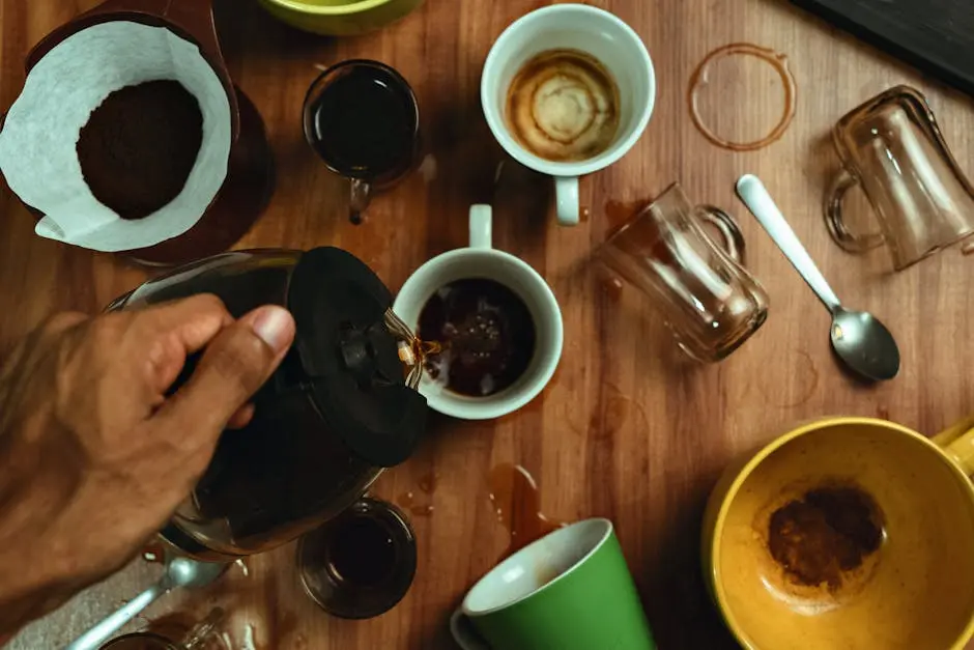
The clear glass mug seen at (690, 275) is at a depth of 70.8 cm.
From the viewpoint of this photo, the glass coffee carafe is 54.4 cm away.
In the real scene, the coffee stain ring seen at (765, 57) and the metal spoon seen at (847, 323) are separated by 14.8 cm, point to point.
In this photo, of the black carafe lid and the metal spoon seen at (847, 323), the more distant one is the metal spoon.
The direct distance between the glass coffee carafe seen at (302, 400) and the black carafe lid seen at (353, 357) works out to 2.8 cm.
